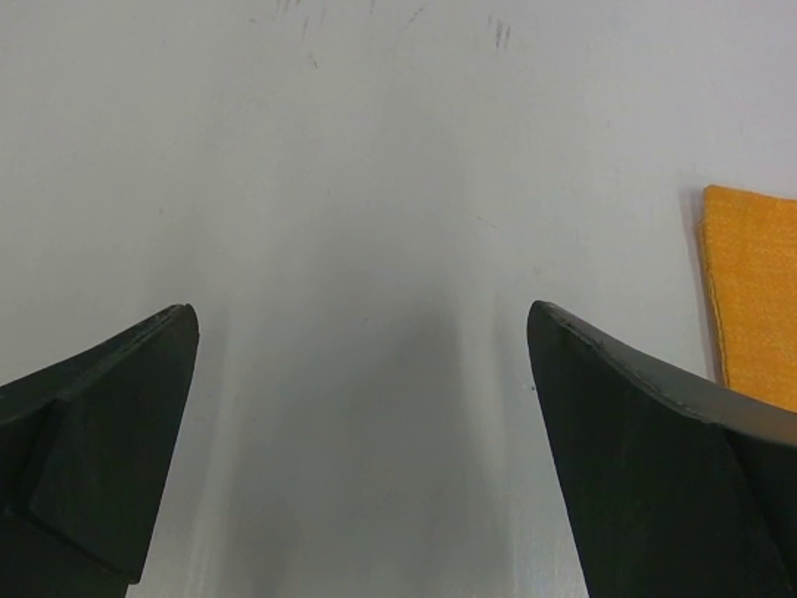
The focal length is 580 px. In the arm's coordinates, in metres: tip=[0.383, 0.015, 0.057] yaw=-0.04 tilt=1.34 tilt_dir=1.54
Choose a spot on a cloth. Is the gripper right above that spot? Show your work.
Cloth: pixel (757, 237)
Where the gripper would land: (361, 362)
Gap right in the picture ~ 0.137 m
Gap up in the picture ~ 0.043 m
Picture right, in the arm's axes = (cos(yaw), sin(yaw)) = (cos(-0.04), sin(-0.04)) = (0.999, -0.040)
Picture up, in the arm's axes = (-sin(yaw), cos(yaw)) = (0.040, 0.999)
Move = gap right * picture right + gap up * picture up = 0.137 * (0.999, -0.040) + 0.043 * (0.040, 0.999) = (0.139, 0.037) m
Target = tip + move = (0.383, 0.015) + (0.139, 0.037) = (0.522, 0.052) m
Length of the move = sqrt(0.139**2 + 0.037**2) = 0.144 m
Lined up (within 0.02 m)? 0.144 >= 0.02, so no
